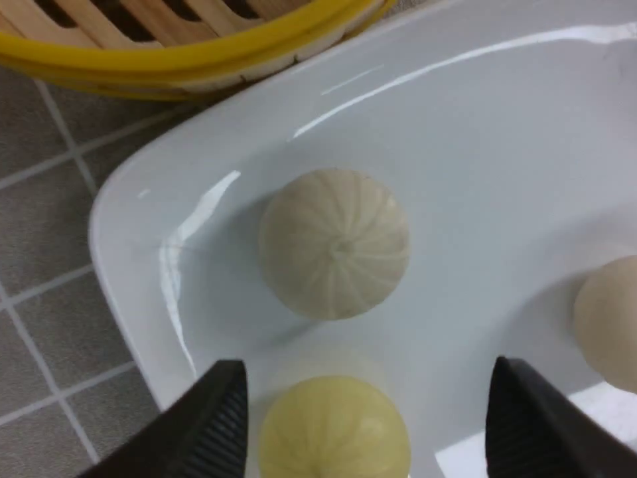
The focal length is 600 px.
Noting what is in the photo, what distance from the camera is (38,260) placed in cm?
23.4

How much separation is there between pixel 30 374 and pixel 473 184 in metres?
0.187

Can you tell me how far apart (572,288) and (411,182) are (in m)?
0.079

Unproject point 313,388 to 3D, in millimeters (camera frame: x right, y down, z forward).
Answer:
(-2, 53, 213)

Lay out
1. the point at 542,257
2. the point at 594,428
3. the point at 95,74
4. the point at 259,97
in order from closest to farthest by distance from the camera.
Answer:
the point at 594,428, the point at 95,74, the point at 259,97, the point at 542,257

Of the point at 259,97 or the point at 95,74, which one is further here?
the point at 259,97

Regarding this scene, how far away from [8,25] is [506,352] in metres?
0.201

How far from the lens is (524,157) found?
22.7 centimetres

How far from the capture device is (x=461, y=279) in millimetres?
230

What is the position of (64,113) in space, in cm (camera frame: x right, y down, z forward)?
(-9.3, -4.6, 22.6)

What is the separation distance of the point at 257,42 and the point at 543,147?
0.124m

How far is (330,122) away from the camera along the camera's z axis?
0.701 ft

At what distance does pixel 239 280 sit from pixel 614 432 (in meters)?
0.167

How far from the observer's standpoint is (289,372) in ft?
0.751

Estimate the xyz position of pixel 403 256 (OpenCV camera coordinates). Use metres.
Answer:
(0.029, 0.006, 0.202)

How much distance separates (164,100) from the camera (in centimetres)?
22.8

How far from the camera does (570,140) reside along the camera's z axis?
0.228 m

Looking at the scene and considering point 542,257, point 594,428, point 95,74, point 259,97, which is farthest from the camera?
point 542,257

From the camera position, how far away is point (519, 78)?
0.222m

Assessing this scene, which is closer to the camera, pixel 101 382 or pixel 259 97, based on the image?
pixel 259 97

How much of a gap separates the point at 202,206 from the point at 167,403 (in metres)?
0.071

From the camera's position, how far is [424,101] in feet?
0.715

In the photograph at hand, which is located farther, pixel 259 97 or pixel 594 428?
pixel 259 97
